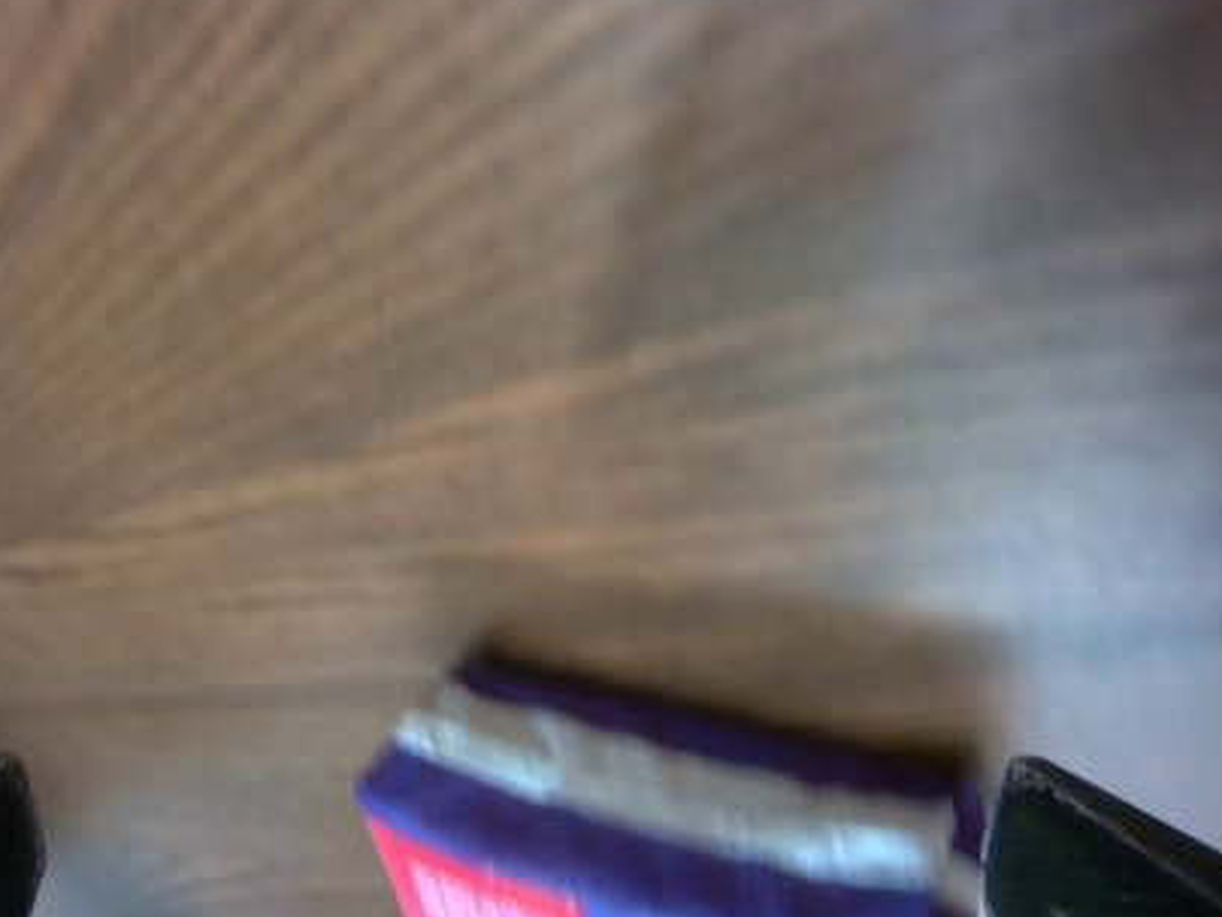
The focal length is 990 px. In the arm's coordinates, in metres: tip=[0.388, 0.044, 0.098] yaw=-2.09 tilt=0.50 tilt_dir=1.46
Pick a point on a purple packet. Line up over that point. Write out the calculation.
Purple packet: pixel (648, 848)
Going straight down, the gripper lands at: (780, 339)
Offset right in the image ≈ -0.002 m
Offset up in the image ≈ -0.100 m
Image right, in the arm's axes = (cos(yaw), sin(yaw)) = (cos(-2.09), sin(-2.09)) = (-0.496, -0.868)
Image up, in the arm's axes = (-sin(yaw), cos(yaw)) = (0.868, -0.496)
Move = offset right × image right + offset up × image up = -0.002 × (-0.496, -0.868) + (-0.100) × (0.868, -0.496) = (-0.086, 0.051) m
Goal = tip + move = (0.388, 0.044) + (-0.086, 0.051) = (0.302, 0.095) m
Length of the move = √((-0.086)² + 0.051²) = 0.100 m
Lined up to begin with (within 0.02 m)? 0.100 ≥ 0.02, so no
